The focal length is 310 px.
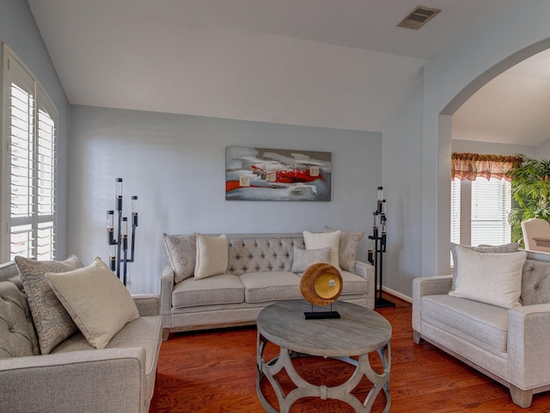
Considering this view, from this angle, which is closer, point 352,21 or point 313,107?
point 352,21

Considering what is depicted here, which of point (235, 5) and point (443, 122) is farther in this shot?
point (443, 122)

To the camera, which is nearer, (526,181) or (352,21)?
(352,21)

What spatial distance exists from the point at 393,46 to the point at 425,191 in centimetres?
161

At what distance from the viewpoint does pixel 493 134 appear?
480 cm

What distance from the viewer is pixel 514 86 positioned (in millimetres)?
3945

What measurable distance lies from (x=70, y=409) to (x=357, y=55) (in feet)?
11.9

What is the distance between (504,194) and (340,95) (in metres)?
3.52

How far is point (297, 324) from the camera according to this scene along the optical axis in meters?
1.95

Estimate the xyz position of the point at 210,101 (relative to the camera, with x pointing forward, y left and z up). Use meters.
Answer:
(3.66, 0.76, 1.24)

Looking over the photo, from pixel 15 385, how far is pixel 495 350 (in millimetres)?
2572

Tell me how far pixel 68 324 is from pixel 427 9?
11.1ft

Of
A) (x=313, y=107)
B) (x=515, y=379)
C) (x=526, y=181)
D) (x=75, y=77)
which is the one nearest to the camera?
(x=515, y=379)

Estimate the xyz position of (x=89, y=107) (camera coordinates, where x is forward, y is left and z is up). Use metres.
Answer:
(3.50, 2.11, 1.13)

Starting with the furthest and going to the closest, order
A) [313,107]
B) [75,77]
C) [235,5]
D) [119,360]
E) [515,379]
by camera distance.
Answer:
[313,107] → [75,77] → [235,5] → [515,379] → [119,360]

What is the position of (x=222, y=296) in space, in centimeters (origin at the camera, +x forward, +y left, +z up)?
(290, 50, -85)

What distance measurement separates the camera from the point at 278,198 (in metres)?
4.05

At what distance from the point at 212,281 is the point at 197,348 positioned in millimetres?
607

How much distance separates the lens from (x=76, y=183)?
346 centimetres

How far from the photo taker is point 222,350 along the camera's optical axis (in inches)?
103

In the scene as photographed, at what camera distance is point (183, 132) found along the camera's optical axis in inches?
149

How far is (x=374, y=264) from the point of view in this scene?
3971 millimetres

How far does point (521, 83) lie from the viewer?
390 cm
